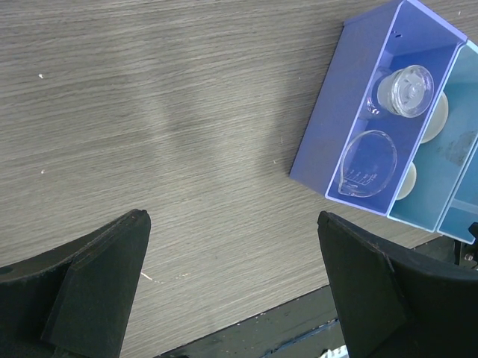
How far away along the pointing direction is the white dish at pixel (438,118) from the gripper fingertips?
Approx. 170 millimeters.

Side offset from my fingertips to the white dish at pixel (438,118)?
Right by 221 millimeters.

